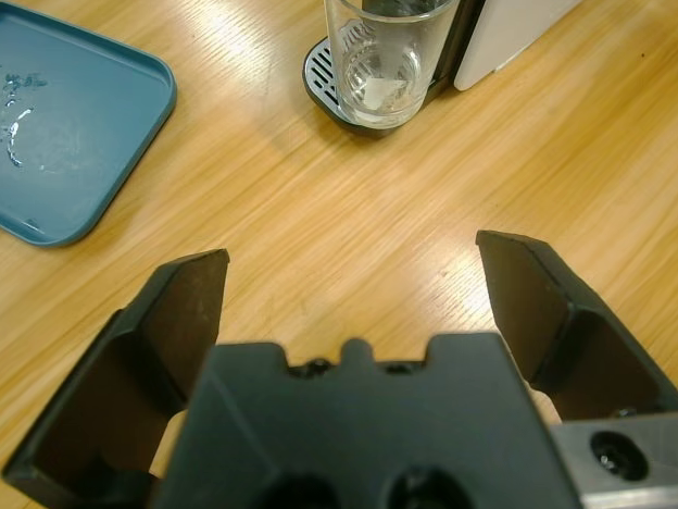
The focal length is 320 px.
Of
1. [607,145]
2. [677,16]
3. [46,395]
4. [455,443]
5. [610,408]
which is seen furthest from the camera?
[677,16]

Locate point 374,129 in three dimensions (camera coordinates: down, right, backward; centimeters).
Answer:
(-9.0, 2.6, -23.9)

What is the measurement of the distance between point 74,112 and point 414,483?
1.141ft

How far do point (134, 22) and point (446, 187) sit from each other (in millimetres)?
306

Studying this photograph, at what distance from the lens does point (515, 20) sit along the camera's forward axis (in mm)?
223

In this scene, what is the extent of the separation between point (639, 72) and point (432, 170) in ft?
0.693

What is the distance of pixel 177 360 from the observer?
84 mm

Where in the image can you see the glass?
(390, 50)

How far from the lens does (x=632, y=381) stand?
0.194 ft

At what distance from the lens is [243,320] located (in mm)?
225

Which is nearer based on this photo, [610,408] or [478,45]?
[610,408]

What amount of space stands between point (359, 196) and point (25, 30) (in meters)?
0.339

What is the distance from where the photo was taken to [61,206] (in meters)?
0.246

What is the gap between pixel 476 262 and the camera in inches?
9.16

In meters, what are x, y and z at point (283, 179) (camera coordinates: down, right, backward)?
(-0.057, -0.043, -0.252)

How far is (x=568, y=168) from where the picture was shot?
0.822 feet

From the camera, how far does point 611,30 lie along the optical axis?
285 mm
